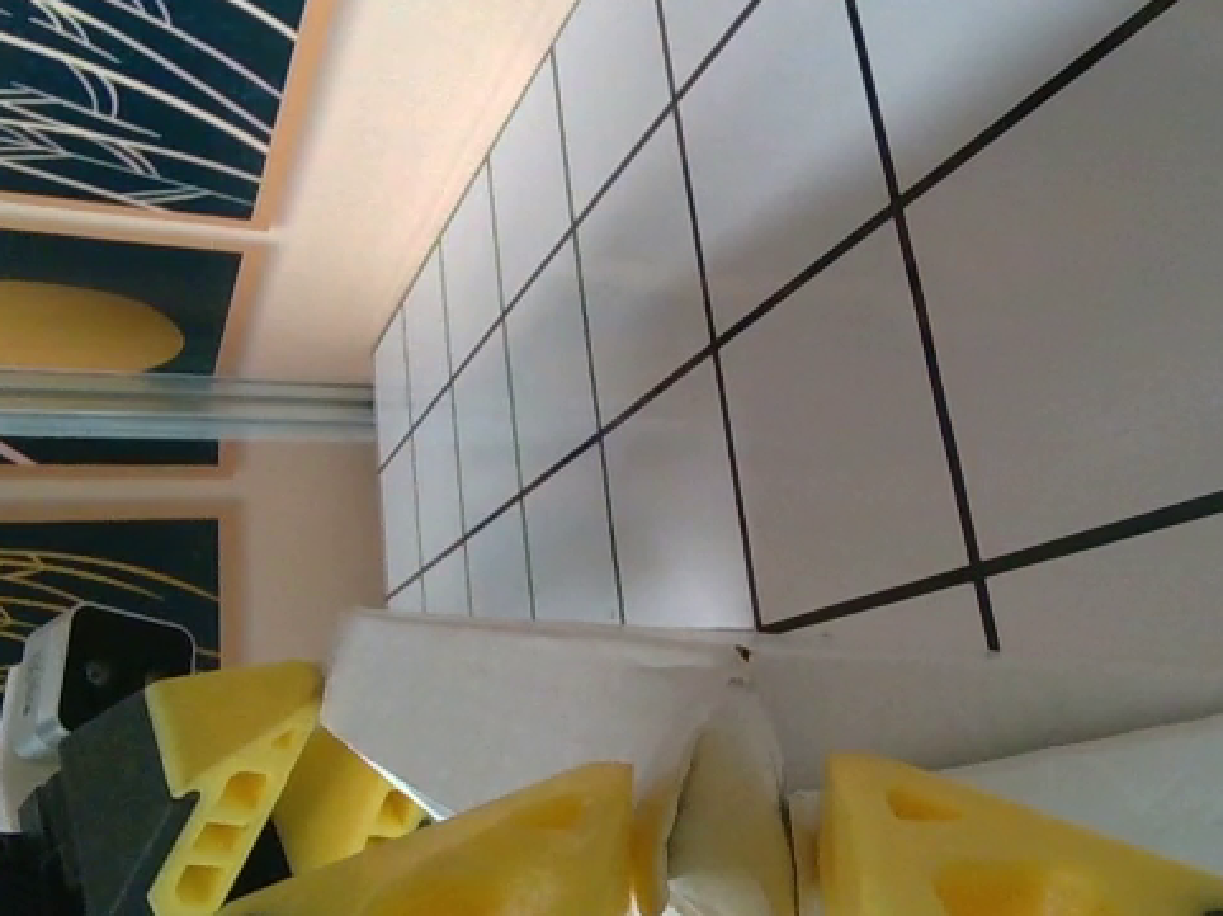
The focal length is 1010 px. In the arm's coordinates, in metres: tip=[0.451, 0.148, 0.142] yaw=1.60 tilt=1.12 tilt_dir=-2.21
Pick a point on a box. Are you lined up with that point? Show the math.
Box: at (1120, 724)
Where the gripper would land, going straight down: (995, 772)
Offset right in the picture ≈ 0.001 m
Offset up in the picture ≈ 0.003 m
Picture right, in the arm's axes = (cos(yaw), sin(yaw)) = (cos(1.60), sin(1.60)) = (-0.029, 1.000)
Picture up, in the arm's axes = (-sin(yaw), cos(yaw)) = (-1.000, -0.029)
Move = offset right * picture right + offset up * picture up = 0.001 * (-0.029, 1.000) + 0.003 * (-1.000, -0.029) = (-0.003, 0.001) m
Goal = tip + move = (0.451, 0.148) + (-0.003, 0.001) = (0.448, 0.149) m
Length of the move = sqrt((-0.003)^2 + 0.001^2) = 0.003 m
Lined up (within 0.02 m)? 0.003 < 0.02, so yes
